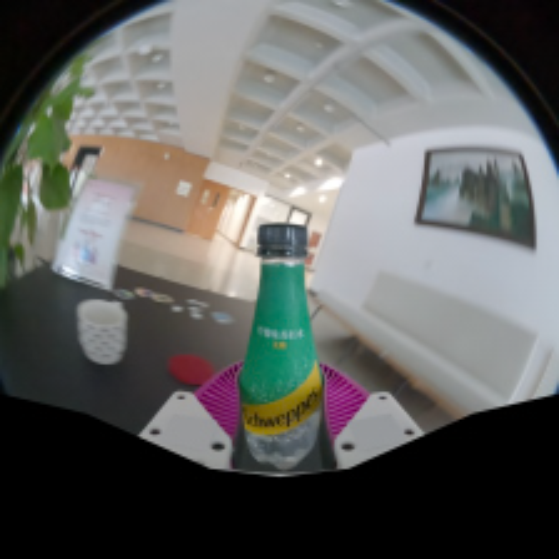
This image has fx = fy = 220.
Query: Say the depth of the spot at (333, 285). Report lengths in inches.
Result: 135.9 inches
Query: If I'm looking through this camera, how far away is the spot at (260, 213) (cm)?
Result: 748.7 centimetres
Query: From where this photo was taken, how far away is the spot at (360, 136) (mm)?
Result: 3010 millimetres
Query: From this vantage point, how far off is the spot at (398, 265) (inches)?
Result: 91.3 inches
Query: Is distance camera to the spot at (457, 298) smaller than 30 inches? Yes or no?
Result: no
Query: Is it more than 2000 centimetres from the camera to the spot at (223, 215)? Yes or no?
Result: no
